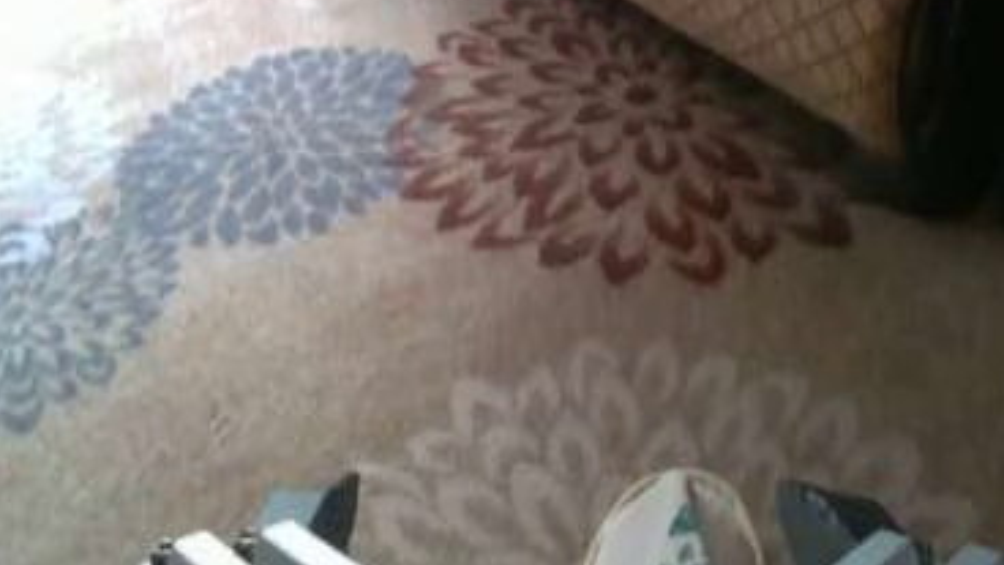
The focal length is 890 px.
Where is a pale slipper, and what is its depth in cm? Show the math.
Location: (680, 541)
Endpoints: (596, 534), (757, 534)
Size in the image = 757 − 596 = 161 px
True size ≈ 9.3 cm
Depth = focal length × true size / size in the image = 890 × 9.3 / 161 = 51.4 cm
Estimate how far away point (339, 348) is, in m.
0.711
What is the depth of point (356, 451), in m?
0.623
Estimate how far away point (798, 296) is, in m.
0.705
